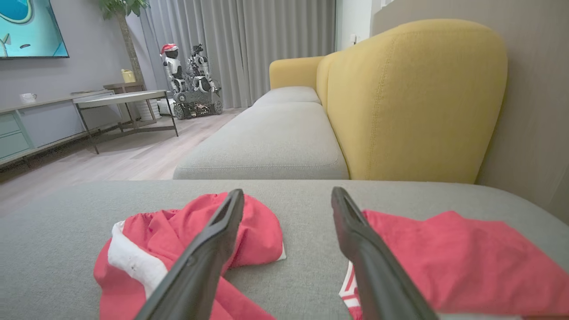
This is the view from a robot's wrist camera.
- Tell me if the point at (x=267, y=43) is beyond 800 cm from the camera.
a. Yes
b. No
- b
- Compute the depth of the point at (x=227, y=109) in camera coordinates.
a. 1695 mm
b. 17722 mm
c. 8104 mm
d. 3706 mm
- d
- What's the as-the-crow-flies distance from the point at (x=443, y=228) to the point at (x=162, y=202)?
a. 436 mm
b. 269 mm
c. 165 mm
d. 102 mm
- a
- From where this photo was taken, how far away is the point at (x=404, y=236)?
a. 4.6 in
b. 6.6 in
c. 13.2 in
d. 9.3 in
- d
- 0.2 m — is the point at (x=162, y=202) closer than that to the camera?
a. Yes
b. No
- b
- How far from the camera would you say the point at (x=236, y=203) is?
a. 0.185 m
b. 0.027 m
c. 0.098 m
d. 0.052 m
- c
